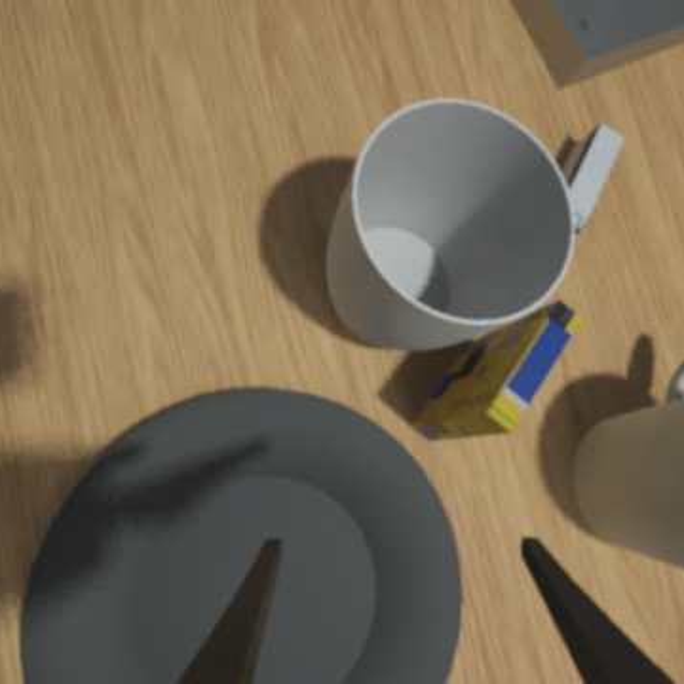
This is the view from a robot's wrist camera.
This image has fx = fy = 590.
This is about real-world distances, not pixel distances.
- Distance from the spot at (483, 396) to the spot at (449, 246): 4.5 inches
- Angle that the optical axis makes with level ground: 74°
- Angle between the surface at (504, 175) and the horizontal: 89°
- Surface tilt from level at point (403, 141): 89°
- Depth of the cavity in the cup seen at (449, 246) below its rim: 4.2 inches
